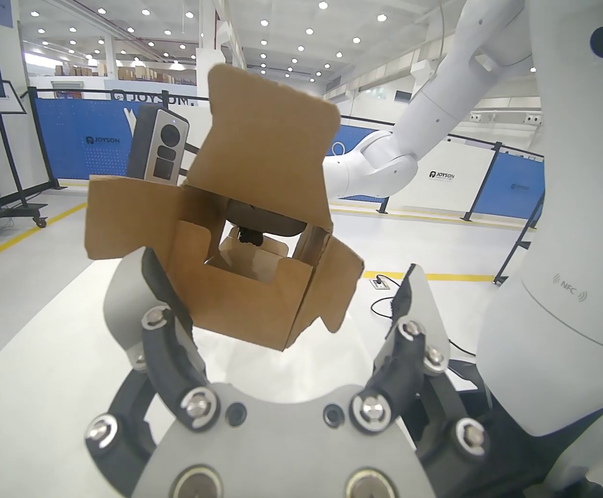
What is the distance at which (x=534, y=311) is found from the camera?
0.926 ft

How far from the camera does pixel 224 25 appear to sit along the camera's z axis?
4027mm

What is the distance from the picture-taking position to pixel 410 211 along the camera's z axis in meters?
3.617

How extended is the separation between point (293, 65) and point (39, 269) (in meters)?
7.004

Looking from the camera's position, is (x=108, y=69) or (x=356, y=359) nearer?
(x=356, y=359)

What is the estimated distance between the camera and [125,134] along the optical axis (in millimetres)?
2464

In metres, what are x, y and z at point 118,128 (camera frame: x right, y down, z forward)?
(-2.106, -1.394, 2.421)

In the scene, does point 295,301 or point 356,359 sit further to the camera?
point 356,359

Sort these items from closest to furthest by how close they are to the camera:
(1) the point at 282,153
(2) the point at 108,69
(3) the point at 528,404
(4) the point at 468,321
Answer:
(1) the point at 282,153 → (3) the point at 528,404 → (4) the point at 468,321 → (2) the point at 108,69

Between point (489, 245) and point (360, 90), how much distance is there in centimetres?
495.4

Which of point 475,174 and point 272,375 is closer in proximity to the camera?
point 272,375

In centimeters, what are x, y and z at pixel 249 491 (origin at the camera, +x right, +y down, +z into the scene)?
(-1.0, 4.9, 4.2)

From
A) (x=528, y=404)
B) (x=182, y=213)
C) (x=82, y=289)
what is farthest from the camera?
(x=82, y=289)

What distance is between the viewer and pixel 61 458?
19.3cm

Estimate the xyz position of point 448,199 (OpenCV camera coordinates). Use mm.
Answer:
(2210, -738, 3528)

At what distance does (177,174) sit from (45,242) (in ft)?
7.644

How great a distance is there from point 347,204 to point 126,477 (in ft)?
11.545

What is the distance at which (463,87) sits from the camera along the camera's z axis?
347 millimetres

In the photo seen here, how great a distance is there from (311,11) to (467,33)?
6001mm

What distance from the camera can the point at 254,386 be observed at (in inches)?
12.73

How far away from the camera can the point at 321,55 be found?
5.638 metres

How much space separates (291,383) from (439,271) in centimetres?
214.3

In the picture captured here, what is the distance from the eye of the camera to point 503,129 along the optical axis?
4225 millimetres
